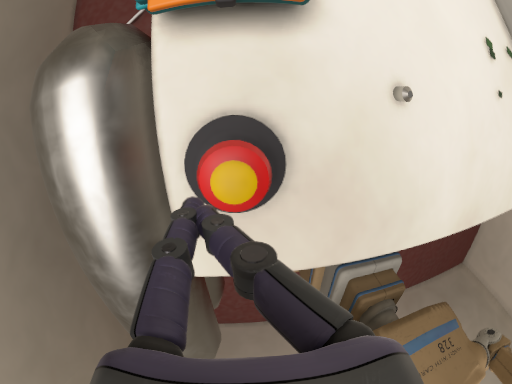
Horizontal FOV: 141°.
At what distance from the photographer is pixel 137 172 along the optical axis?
0.788 ft

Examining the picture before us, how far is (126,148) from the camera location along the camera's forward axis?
0.22 metres

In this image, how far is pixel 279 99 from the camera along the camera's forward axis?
223 millimetres

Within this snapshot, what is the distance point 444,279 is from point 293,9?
286.9 cm

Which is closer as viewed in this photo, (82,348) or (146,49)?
(146,49)

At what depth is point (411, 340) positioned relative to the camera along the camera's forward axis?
0.973 feet

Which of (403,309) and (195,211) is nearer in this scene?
(195,211)

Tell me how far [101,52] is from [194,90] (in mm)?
135

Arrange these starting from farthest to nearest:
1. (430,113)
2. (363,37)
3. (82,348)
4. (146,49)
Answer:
(82,348) → (430,113) → (146,49) → (363,37)

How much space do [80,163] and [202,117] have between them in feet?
0.54

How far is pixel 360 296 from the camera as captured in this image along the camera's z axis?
19.26 inches

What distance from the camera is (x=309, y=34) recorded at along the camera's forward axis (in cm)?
19.1

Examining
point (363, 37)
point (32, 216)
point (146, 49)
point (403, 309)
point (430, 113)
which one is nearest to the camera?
point (363, 37)

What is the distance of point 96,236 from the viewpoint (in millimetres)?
227

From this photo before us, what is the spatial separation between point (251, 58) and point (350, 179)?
0.666 ft

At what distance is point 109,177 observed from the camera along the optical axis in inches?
8.32

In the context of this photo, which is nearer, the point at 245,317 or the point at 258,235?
the point at 258,235

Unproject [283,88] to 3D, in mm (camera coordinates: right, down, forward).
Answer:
(32, -119, 218)

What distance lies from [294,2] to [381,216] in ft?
1.08

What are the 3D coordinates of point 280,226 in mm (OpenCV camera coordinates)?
(35, 49, 292)

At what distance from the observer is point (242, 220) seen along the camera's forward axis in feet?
0.93

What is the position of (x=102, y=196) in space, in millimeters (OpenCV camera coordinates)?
(-194, 6, 214)

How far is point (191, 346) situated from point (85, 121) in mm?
514
